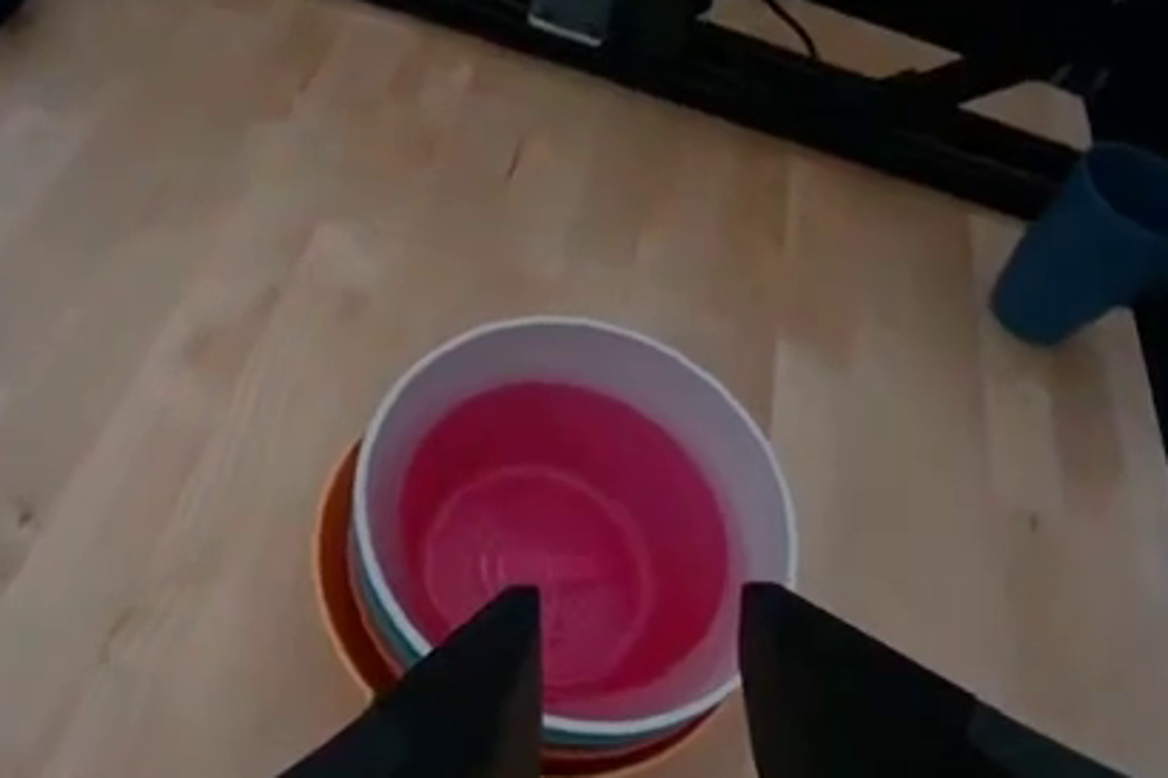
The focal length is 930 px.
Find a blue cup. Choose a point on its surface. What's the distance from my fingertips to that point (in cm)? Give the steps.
Where the fingertips would meet: at (637, 622), depth ≈ 11.0 cm
Blue cup: at (1129, 220), depth ≈ 53.7 cm
Ahead = object depth - fingertip depth = 53.7 - 11.0 = 42.7 cm
Right of the fingertips ≈ 32.9 cm
Down from the fingertips ≈ -16.0 cm
Straight-line distance = √(ahead² + right² + down²) = √(42.7² + 32.9² + (-16.0)²) = 56.2 cm
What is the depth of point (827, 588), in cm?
44.2
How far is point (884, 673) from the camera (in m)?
0.08
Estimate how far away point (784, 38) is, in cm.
69.5
